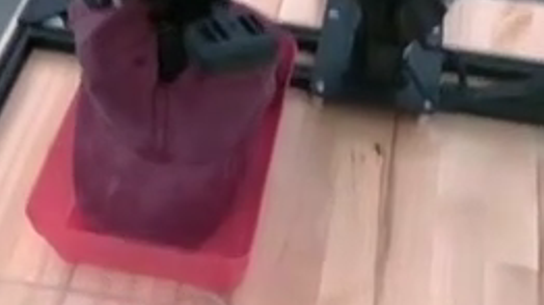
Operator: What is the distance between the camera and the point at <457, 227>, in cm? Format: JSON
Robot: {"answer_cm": 62.6}
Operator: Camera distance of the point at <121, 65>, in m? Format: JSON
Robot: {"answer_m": 0.511}
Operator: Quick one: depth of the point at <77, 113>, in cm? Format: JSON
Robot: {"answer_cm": 57.9}
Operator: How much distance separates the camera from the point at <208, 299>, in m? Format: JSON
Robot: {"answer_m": 0.563}
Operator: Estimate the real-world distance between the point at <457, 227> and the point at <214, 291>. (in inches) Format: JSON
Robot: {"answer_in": 9.2}
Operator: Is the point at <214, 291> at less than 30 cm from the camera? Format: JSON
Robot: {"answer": false}
